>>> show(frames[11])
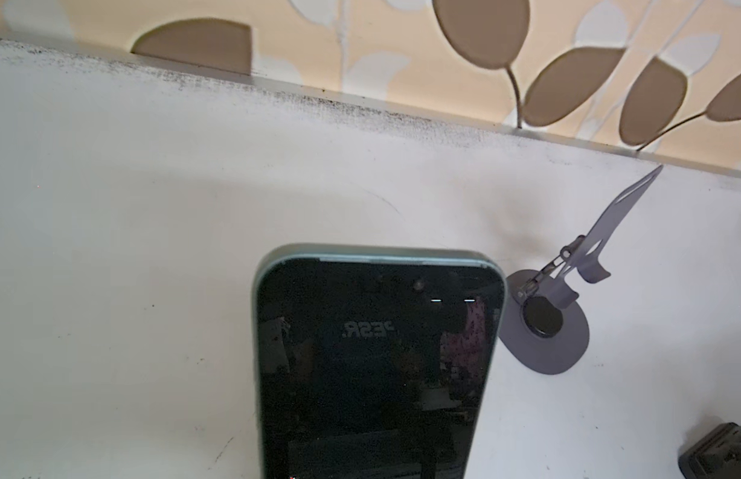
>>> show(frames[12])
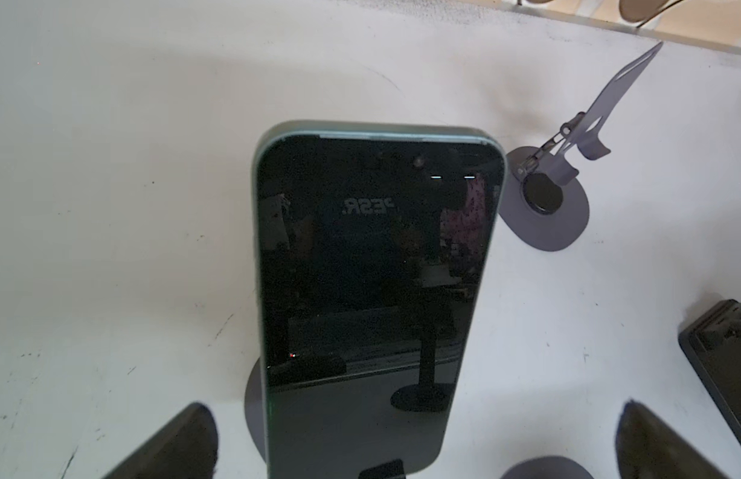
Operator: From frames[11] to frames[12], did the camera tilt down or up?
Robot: Down.
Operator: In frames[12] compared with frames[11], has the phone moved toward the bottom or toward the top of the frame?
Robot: Toward the top.
